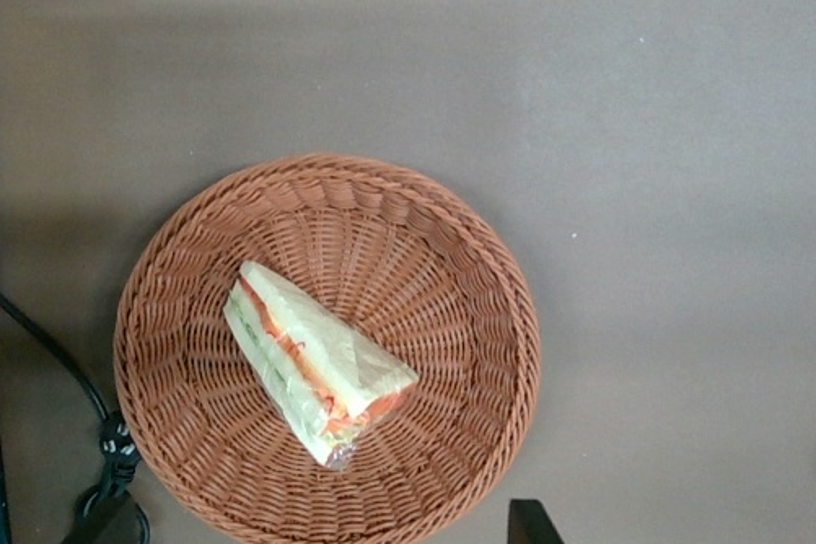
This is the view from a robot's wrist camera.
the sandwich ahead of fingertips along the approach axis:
220 mm.
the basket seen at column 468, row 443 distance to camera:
475 mm.
